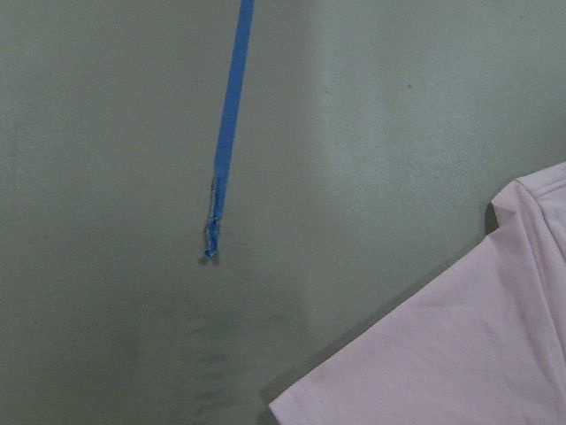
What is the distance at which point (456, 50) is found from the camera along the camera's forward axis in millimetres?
307

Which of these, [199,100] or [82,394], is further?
[199,100]

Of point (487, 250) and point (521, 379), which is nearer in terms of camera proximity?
point (521, 379)

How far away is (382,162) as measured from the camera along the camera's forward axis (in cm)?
26.5

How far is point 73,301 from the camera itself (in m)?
0.216

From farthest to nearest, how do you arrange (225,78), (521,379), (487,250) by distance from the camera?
(225,78) > (487,250) > (521,379)

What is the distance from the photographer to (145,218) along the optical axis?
9.29 inches

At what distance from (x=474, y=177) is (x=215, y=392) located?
0.670 ft

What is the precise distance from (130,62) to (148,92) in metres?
0.028

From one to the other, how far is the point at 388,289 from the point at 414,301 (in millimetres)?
15

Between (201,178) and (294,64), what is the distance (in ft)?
0.354

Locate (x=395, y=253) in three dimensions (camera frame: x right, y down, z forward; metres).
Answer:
(0.066, 0.023, 0.243)

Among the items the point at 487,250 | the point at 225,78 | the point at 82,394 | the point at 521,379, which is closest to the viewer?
the point at 82,394

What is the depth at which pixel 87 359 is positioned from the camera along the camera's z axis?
0.676 feet

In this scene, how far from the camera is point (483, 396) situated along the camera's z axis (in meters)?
0.217

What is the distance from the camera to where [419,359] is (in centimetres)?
22.1

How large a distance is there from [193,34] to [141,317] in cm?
19.5

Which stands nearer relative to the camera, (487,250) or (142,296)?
(142,296)

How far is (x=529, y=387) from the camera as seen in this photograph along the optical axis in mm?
221

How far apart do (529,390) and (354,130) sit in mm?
181

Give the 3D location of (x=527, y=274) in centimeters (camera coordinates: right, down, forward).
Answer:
(14.6, 3.5, 24.6)

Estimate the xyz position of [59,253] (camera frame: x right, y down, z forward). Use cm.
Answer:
(-12.2, 2.1, 22.4)

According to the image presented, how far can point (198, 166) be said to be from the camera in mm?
251
